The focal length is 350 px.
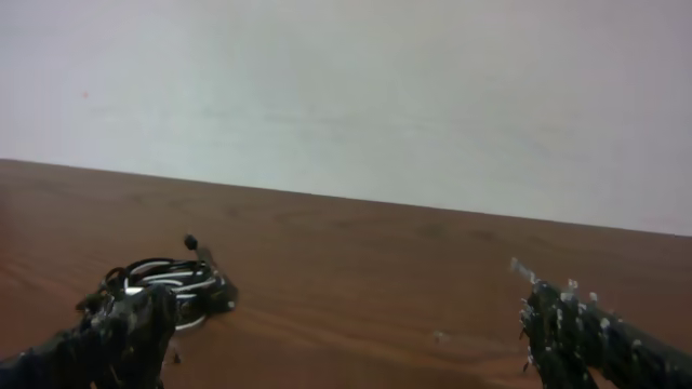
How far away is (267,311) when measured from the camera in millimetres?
382

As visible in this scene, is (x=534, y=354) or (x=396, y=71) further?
(x=396, y=71)

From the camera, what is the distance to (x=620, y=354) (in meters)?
0.063

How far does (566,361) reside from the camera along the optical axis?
0.075m

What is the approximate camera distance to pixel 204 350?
332 millimetres

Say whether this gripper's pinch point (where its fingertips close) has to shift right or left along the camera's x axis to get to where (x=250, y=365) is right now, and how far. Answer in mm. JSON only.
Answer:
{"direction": "left", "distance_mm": 84}

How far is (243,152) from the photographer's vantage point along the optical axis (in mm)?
672

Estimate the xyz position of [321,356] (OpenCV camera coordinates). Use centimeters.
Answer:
(-2.0, 15.3, 32.8)

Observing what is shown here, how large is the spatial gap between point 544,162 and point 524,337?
1.017 feet

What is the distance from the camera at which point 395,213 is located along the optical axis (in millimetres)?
598

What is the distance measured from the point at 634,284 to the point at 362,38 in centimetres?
49.8

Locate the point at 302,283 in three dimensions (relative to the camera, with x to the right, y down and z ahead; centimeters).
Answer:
(-4.9, 11.0, 42.5)

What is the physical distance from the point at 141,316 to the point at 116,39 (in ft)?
2.454

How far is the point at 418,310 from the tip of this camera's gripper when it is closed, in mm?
316

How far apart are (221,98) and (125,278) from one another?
0.377m

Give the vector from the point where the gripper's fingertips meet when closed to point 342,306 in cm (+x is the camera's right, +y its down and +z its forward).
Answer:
(0.0, 9.1, 29.5)

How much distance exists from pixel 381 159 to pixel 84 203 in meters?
0.535

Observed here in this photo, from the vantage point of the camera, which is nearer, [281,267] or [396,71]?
[281,267]

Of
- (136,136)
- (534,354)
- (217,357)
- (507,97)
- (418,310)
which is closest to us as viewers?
(534,354)

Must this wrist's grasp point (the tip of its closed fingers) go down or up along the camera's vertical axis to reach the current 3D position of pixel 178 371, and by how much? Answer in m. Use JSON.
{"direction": "down", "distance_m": 0.125}

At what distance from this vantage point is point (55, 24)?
667 mm

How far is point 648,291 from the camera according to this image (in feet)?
1.364

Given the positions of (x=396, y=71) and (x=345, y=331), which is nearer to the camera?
(x=345, y=331)

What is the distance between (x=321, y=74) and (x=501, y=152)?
0.319 metres

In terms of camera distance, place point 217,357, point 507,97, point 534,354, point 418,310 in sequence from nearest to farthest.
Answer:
point 534,354
point 217,357
point 418,310
point 507,97

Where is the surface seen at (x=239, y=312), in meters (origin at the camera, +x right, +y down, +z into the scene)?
(-0.112, 0.130, 0.380)

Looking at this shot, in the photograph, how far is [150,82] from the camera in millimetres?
664
